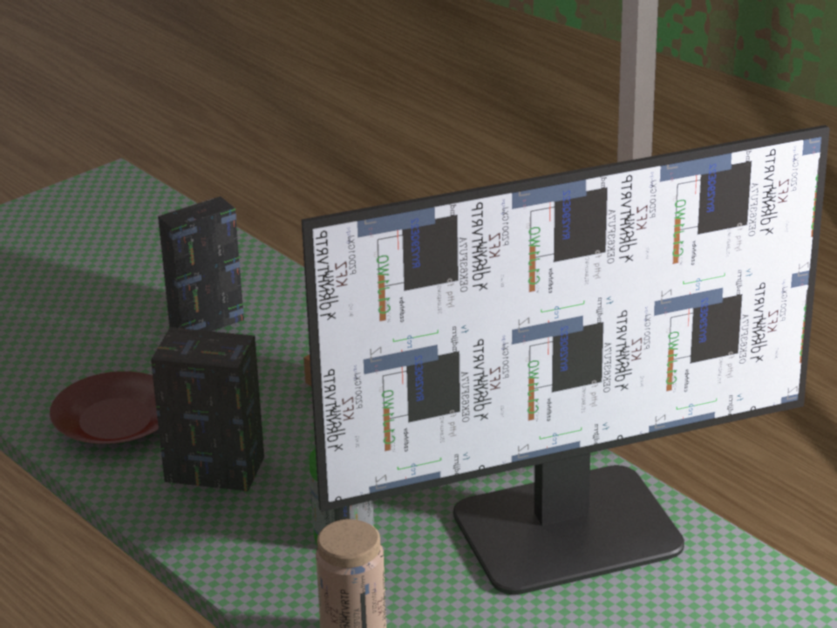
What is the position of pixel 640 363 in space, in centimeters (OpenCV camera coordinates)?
(23.3, 5.2, 213.3)

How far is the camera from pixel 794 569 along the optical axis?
2.161 meters

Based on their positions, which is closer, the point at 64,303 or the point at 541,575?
the point at 541,575

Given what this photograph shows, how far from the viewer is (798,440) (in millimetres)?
3843

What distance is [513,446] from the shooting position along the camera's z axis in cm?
213.5

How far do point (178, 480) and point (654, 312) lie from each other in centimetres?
58.8

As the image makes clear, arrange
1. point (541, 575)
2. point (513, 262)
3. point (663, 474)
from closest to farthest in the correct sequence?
1. point (513, 262)
2. point (541, 575)
3. point (663, 474)

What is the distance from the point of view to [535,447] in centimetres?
214.5

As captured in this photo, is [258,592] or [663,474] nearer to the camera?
[258,592]

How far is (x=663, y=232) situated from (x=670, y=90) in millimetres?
3141

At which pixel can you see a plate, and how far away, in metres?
(106,407), 2.442 metres

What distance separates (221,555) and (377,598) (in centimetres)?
25.3

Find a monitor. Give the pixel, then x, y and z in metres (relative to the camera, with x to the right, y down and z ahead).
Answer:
[561, 340], at (0.146, 0.027, 2.085)

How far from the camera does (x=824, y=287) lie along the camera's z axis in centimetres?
431.2

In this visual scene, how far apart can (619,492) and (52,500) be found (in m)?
1.731

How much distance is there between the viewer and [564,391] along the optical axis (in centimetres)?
212.0

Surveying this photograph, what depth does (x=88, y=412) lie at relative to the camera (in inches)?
95.85

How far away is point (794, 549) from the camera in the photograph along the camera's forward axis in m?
3.567

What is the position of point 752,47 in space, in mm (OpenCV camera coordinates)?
(841, -670, 5121)
